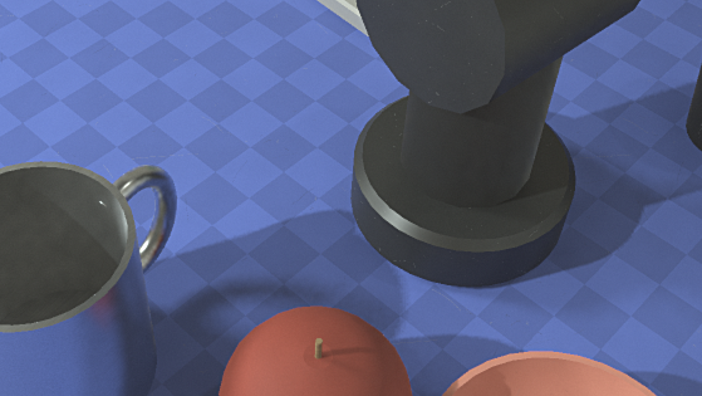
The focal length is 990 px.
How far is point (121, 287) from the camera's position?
36.5 centimetres

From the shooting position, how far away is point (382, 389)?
0.369 m

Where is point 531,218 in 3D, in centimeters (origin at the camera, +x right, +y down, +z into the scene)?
(8.3, 0.9, 46.3)

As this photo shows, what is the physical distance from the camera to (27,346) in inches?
13.81

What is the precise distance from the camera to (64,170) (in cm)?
39.5

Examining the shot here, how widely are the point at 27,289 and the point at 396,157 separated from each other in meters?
0.184

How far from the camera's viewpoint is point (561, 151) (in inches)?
19.34

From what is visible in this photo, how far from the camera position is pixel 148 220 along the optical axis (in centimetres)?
49.4

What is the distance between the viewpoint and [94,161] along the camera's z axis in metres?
0.517

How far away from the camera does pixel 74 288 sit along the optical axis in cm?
45.8

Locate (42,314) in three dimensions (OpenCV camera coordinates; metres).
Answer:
(-0.142, 0.054, 0.449)

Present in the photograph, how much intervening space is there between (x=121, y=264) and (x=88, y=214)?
0.188 feet

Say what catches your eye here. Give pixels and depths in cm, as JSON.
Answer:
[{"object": "mug", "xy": [43, 270], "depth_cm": 44.4}]
